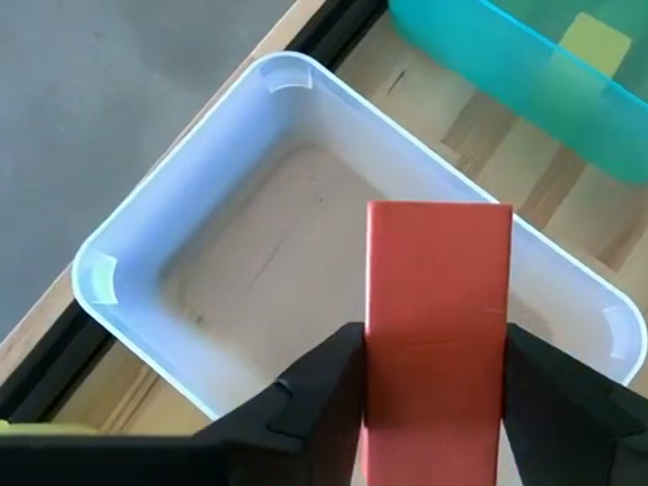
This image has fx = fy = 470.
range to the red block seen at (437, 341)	4 inches.
